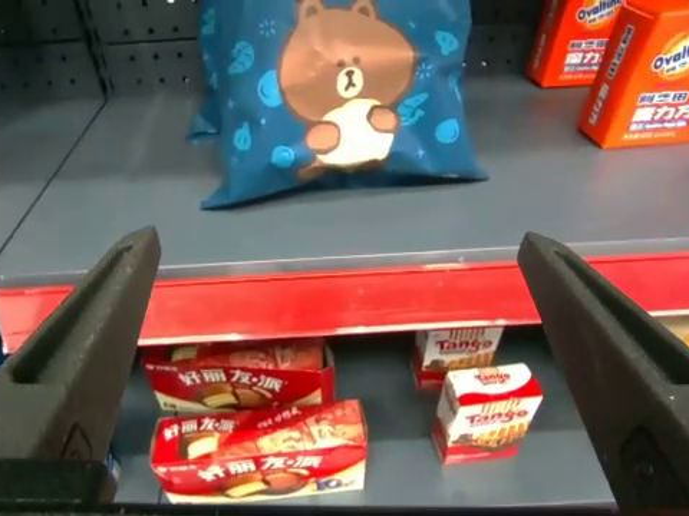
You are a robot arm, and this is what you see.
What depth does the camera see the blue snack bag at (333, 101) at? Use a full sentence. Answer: Along the camera's viewing axis, the blue snack bag at (333, 101) is 12.2 inches out.
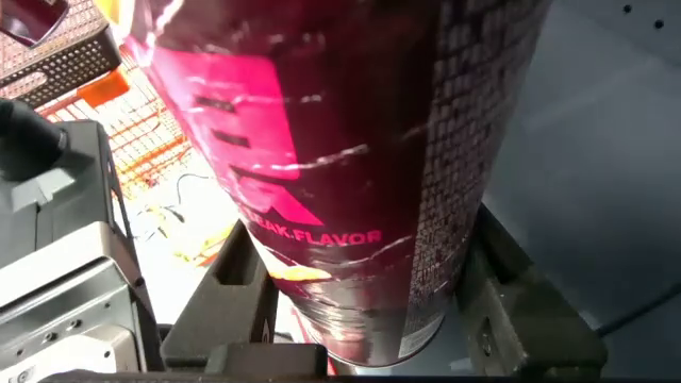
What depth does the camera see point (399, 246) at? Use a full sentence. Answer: Along the camera's viewing axis, point (399, 246) is 2.5 inches out.
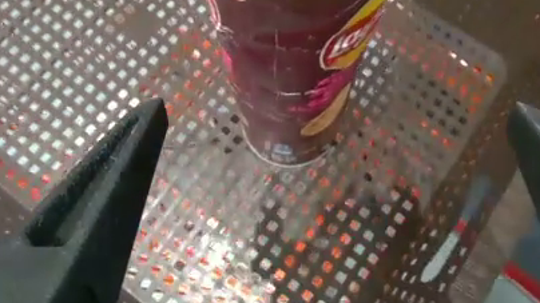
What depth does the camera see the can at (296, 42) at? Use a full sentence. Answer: Along the camera's viewing axis, the can at (296, 42) is 5.9 inches out.
